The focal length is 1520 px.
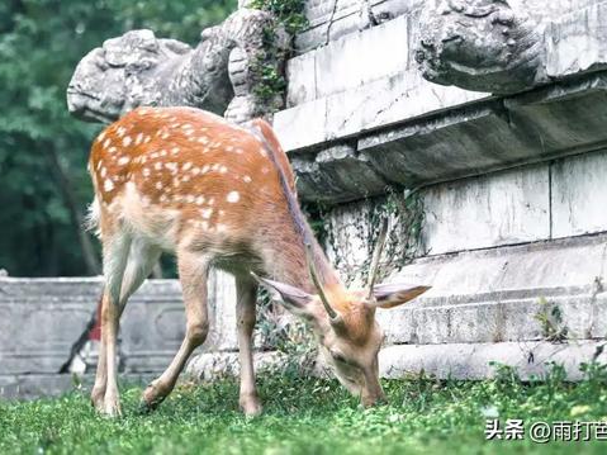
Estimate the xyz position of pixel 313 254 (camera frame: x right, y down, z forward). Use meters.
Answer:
(0.06, 0.14, 8.27)

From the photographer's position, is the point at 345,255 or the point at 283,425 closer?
the point at 283,425

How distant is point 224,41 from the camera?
10.6 m

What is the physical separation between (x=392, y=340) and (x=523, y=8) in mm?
2415

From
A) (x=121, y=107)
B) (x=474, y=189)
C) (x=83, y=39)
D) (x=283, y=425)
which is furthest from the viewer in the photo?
(x=83, y=39)

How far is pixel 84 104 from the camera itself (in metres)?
12.0

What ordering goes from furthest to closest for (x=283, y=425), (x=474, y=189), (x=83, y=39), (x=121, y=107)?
(x=83, y=39)
(x=121, y=107)
(x=474, y=189)
(x=283, y=425)

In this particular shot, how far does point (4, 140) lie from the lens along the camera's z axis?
26487 millimetres

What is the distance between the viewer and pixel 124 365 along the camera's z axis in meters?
17.1

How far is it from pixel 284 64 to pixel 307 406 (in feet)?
9.89

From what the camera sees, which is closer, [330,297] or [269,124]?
[330,297]

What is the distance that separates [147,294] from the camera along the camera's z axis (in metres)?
17.6

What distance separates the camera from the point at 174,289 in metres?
17.7

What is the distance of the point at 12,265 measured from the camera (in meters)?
28.0

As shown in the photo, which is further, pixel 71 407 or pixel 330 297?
pixel 71 407

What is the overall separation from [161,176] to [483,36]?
2570 millimetres

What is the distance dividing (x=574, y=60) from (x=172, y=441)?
2.63 m

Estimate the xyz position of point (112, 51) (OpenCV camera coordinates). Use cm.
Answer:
(-150, -138, 1195)

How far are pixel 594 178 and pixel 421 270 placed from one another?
1658 millimetres

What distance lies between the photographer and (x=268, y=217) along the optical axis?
8.53 m

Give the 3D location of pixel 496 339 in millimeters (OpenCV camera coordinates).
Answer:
(1021, 591, 8062)

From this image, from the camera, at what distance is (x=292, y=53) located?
34.9ft

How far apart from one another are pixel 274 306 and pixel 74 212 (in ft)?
54.7
